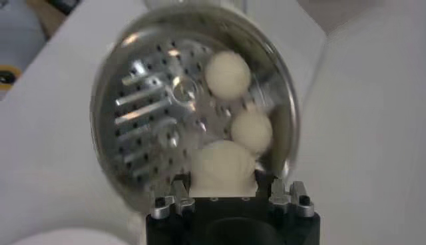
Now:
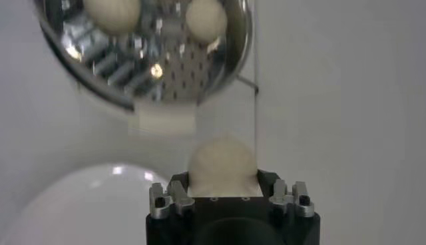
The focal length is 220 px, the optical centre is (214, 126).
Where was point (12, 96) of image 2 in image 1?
[41, 130]
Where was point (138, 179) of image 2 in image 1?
out of view
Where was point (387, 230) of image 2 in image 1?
out of view
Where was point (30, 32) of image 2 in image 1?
[87, 75]
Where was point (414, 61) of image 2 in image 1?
out of view
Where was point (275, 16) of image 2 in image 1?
[318, 130]
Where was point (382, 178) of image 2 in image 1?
out of view
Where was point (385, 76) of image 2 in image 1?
out of view
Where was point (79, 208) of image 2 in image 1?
out of view
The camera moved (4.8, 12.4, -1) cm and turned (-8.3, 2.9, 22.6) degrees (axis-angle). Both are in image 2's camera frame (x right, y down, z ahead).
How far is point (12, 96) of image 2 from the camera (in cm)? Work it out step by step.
Same point in image 1: (41, 130)
Lens distortion: small
With the camera's turn undone = (41, 130) rotated by (8.3, -2.9, -22.6) degrees = (34, 169)
Shift in y = 169 - 96 = 73 px
Pixels from centre = 169 - 126 = 43 px
Depth = (focal length * move down - pixels from centre * move ahead) / shift = (220 * 12.4 - 43 * (-1)) / 73 = (2728 - (-43)) / 73 = 2771 / 73 = 38.0 cm
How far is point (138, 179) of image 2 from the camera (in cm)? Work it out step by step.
Same point in image 1: out of view, so can't triangulate
Estimated depth ≈ 44.1 cm
